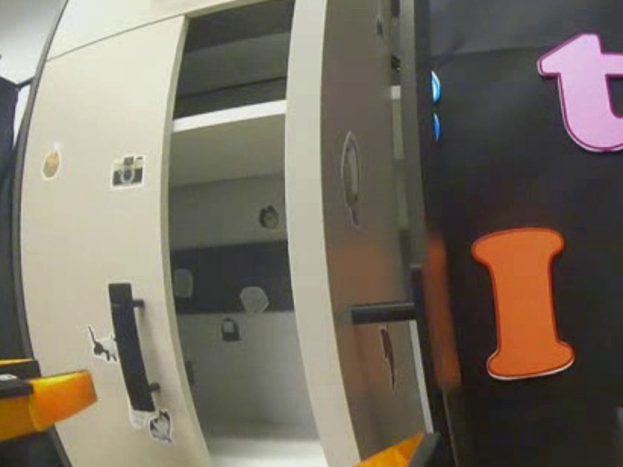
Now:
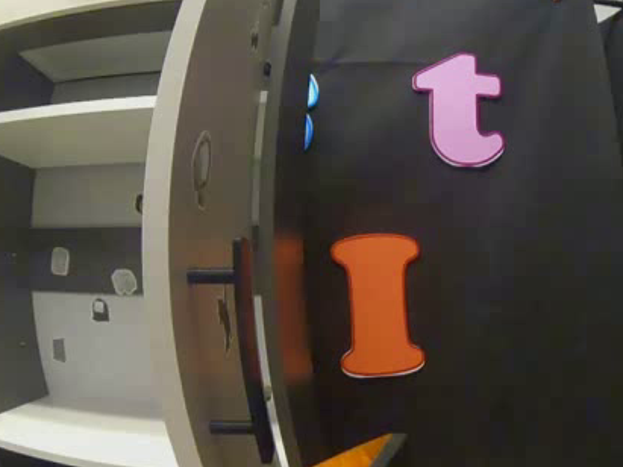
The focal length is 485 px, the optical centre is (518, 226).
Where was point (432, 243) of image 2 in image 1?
[576, 234]
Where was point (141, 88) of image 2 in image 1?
[247, 94]
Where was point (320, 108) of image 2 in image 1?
[445, 102]
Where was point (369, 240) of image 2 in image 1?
[511, 235]
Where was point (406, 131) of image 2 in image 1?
[538, 118]
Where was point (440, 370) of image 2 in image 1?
[590, 367]
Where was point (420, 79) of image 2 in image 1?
[545, 63]
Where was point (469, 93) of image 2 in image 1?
[598, 74]
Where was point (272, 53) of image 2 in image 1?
[398, 45]
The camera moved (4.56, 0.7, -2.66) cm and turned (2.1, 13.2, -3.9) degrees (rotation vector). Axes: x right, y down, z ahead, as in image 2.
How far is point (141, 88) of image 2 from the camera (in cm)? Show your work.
Match in image 1: (247, 94)
Lens distortion: too large to triangulate
Depth by eye ≈ 35.6 cm
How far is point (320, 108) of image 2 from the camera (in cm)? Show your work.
Match in image 1: (445, 102)
Lens distortion: too large to triangulate
Depth by eye ≈ 57.2 cm
